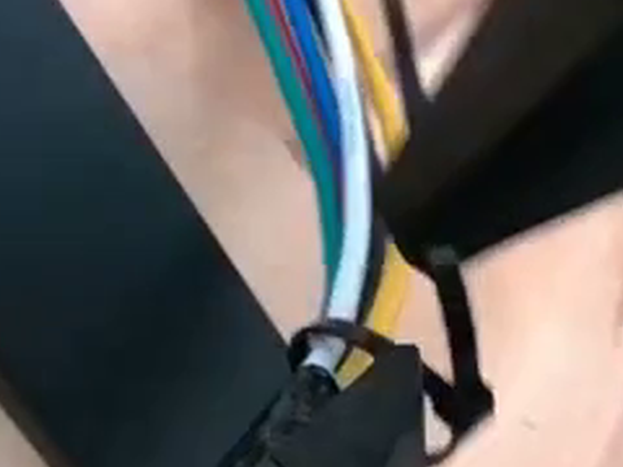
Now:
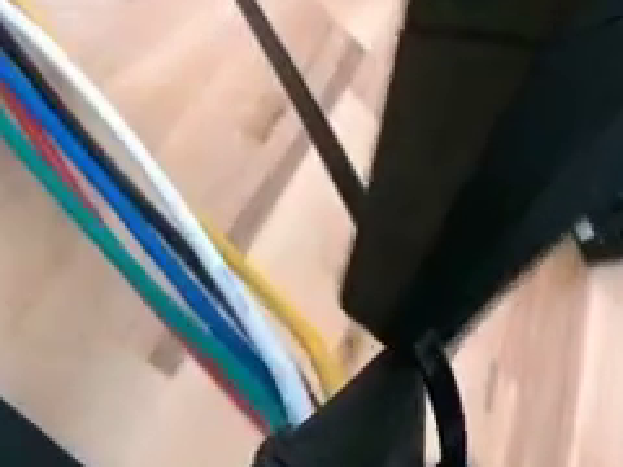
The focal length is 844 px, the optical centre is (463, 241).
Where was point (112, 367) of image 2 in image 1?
[246, 132]
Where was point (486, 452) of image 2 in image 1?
[608, 382]
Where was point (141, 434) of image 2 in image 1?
[262, 213]
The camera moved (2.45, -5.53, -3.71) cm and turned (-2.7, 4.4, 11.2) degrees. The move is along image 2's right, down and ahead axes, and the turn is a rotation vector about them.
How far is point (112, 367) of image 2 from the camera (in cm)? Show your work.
Match in image 1: (246, 132)
Lens distortion: small
Without the rotation = (246, 132) rotated by (2.7, -4.4, -11.2) degrees = (152, 141)
Disparity in y = 141 - 367 = -226 px
Pixels from centre = 141 - 241 = -100 px
Depth = (focal length × move down - pixels from centre × move ahead) / disparity = (844 × (-5.53) - (-100) × (-3.71)) / (-226) = (-4667.32 - 371) / (-226) = -5038.32 / (-226) = 22.3 cm
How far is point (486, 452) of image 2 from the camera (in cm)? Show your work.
Match in image 1: (608, 382)
Lens distortion: small
Without the rotation = (608, 382) rotated by (2.7, -4.4, -11.2) degrees = (562, 316)
Disparity in y = 316 - 452 = -136 px
Pixels from centre = 316 - 241 = 75 px
Depth = (focal length × move down - pixels from centre × move ahead) / disparity = (844 × (-5.53) - 75 × (-3.71)) / (-136) = (-4667.32 - (-278.25)) / (-136) = -4389.07 / (-136) = 32.3 cm
